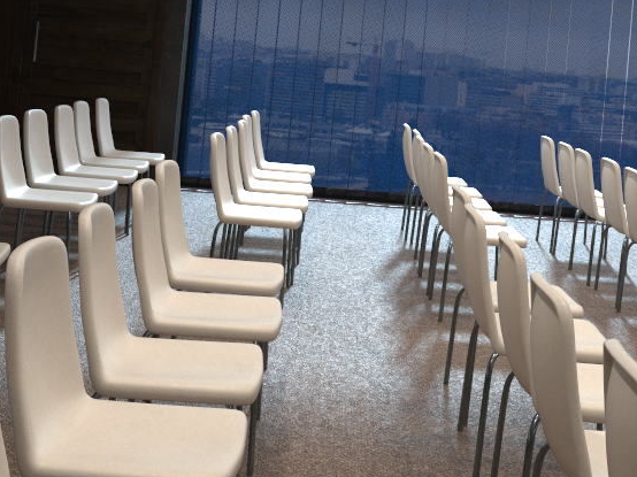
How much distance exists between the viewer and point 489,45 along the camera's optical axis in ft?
31.7

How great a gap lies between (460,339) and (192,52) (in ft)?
17.5

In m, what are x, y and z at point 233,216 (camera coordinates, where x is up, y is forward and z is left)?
(0.13, 5.67, 0.46)

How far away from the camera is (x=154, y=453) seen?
2.47 m

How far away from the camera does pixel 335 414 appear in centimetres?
415

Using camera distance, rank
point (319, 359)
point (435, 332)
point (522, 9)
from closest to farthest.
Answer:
point (319, 359) → point (435, 332) → point (522, 9)

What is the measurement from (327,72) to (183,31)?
143cm

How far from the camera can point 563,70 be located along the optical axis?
9.73m

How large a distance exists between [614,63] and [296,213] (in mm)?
5037

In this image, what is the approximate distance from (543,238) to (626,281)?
1.58 metres

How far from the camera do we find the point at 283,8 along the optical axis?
963 cm

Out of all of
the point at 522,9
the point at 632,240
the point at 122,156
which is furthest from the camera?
the point at 522,9

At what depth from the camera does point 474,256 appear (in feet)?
11.7

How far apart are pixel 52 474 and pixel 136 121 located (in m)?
7.60

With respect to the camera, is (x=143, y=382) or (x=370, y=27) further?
(x=370, y=27)

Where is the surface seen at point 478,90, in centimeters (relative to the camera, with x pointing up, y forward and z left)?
(144, 977, -157)

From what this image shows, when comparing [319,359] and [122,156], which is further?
[122,156]

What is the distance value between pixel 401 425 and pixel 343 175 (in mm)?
6001

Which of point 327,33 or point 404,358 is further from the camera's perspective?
point 327,33

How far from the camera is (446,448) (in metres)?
3.88

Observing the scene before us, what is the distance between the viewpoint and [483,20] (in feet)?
31.6

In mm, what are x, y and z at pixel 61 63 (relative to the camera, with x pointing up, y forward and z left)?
(1645, 9571, 2419)

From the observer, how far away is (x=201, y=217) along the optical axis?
8.38 m
